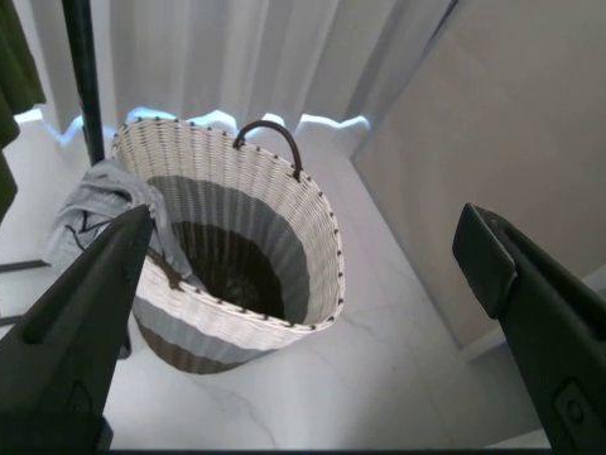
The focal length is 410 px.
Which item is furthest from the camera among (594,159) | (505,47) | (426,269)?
(426,269)

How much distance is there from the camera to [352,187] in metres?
1.544

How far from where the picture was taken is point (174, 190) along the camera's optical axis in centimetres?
92.6

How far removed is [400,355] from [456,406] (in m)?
0.192

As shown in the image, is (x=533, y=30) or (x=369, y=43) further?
(x=369, y=43)

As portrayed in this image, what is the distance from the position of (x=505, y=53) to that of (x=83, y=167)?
122.5 cm

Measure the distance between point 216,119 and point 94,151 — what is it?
2.873ft

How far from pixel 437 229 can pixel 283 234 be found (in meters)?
0.595

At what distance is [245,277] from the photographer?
1.086 m

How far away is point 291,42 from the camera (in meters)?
1.290

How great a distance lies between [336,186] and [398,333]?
0.577 m

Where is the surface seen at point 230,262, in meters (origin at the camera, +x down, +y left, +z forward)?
(0.092, 0.196, 1.086)

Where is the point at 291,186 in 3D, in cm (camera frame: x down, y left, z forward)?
(-8.2, 2.5, 81.4)

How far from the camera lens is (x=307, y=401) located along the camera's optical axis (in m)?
1.009

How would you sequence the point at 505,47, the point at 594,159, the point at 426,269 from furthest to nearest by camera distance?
the point at 426,269, the point at 505,47, the point at 594,159

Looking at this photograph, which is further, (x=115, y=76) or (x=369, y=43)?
(x=369, y=43)

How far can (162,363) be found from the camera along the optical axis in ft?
3.116

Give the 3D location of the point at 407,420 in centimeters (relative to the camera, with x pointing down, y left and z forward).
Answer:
(49.4, -26.5, 106.0)

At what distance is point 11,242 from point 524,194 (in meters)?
1.314

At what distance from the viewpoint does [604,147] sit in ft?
2.933

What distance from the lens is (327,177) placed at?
5.037 feet

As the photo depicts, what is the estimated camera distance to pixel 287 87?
1454 millimetres
